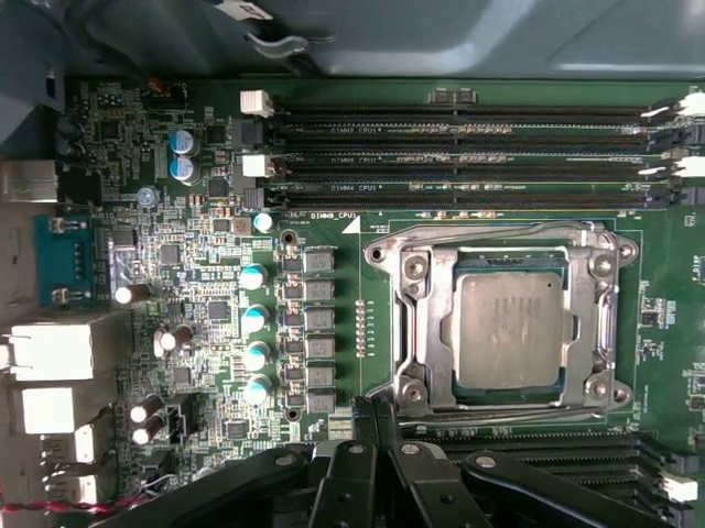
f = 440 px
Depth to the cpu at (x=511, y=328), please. approx. 0.159 m
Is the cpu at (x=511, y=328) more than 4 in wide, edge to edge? no
